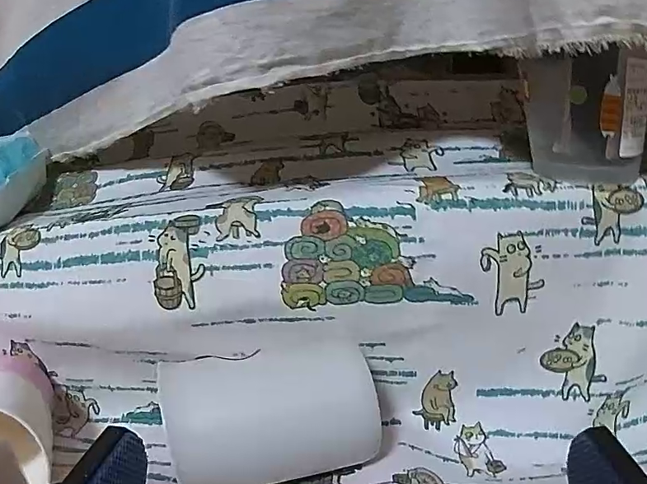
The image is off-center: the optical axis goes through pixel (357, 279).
Operator: pos of the plain white cylindrical cup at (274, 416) relative to cam, x right, y down, z forward, in centimeters
Robot: (-4.2, 6.6, 24.2)
